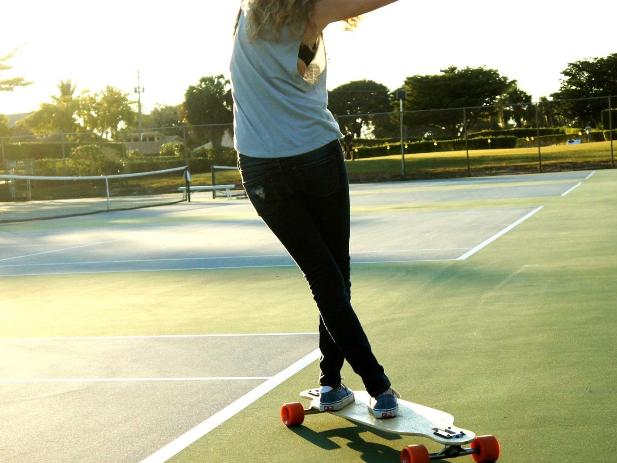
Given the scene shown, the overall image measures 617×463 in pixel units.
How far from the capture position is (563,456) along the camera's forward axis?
10.4ft

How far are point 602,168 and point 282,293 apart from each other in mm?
29771

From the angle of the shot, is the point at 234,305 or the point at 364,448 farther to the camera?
the point at 234,305

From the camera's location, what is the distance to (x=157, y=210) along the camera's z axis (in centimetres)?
2348

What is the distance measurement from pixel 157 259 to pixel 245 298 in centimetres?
370

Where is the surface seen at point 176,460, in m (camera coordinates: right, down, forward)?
(-0.49, 0.85, 3.32)

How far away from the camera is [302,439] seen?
139 inches

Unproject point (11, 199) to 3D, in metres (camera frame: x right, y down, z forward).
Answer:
(-11.72, -1.27, 35.03)

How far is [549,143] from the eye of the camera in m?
55.7

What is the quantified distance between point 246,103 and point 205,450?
1.32 metres

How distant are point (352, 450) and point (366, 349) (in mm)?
395

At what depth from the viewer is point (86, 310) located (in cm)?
710

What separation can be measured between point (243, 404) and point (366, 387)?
837 mm

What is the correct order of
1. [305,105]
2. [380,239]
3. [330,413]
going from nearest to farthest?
[305,105] < [330,413] < [380,239]

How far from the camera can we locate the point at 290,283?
7961mm

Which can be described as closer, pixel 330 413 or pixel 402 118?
pixel 330 413

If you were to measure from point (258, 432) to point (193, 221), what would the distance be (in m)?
14.4

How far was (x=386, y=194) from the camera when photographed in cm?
2544

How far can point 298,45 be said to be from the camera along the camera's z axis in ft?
10.6

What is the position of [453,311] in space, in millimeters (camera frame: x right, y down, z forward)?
(980, 540, 6122)

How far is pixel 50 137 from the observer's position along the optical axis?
203 feet

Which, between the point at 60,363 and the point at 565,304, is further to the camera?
the point at 565,304

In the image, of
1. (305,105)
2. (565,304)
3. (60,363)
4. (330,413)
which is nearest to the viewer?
(305,105)
